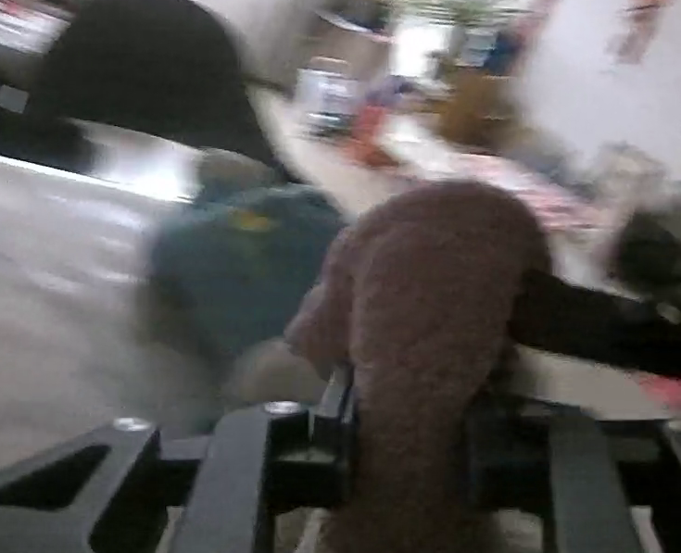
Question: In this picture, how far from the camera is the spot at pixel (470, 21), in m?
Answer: 3.477

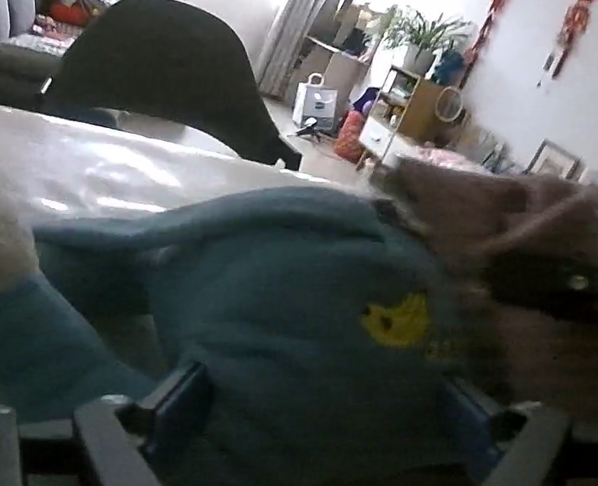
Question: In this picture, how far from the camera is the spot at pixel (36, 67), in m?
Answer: 0.987

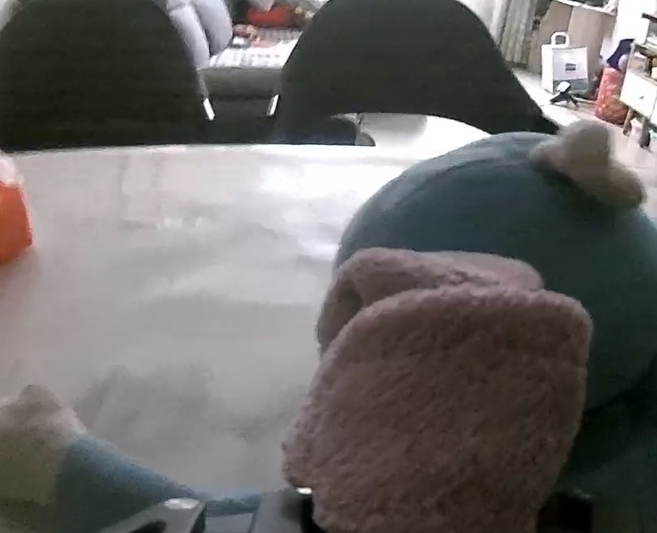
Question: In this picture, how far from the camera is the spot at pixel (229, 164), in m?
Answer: 0.418

